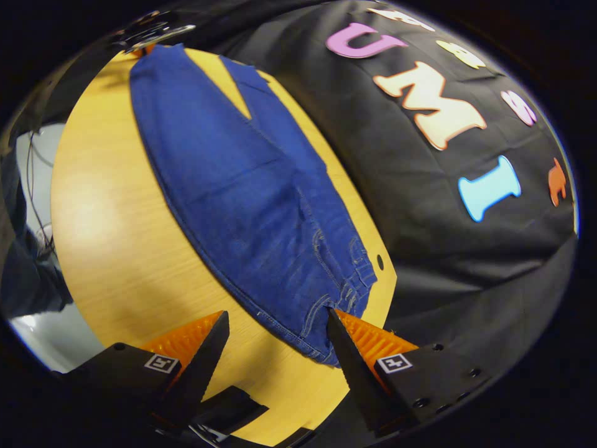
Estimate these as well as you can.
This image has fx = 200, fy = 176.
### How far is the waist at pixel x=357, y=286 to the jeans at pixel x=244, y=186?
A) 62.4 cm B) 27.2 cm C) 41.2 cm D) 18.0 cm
B)

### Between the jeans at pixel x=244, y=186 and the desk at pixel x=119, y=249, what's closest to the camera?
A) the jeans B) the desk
B)

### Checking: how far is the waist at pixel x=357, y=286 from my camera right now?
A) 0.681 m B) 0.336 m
B)

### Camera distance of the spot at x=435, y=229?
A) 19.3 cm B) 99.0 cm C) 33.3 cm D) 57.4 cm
D)

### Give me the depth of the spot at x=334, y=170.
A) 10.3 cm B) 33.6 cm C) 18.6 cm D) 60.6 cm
D)

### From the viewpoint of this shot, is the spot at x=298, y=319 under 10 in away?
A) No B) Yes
B)

